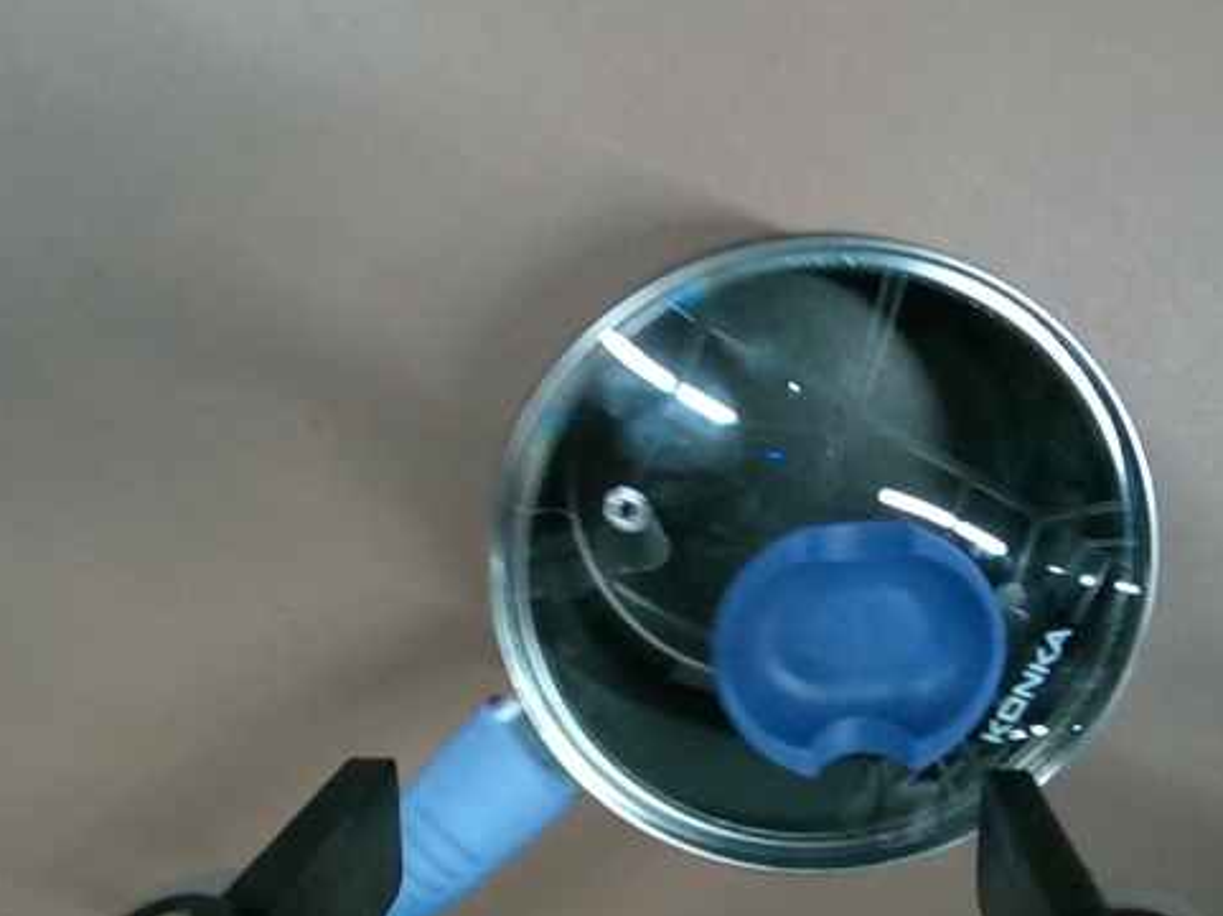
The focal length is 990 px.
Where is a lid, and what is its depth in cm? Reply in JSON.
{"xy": [799, 382], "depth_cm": 30.2}
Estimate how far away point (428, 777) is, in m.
0.27
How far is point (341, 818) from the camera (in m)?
0.13
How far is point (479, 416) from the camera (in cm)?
32.4
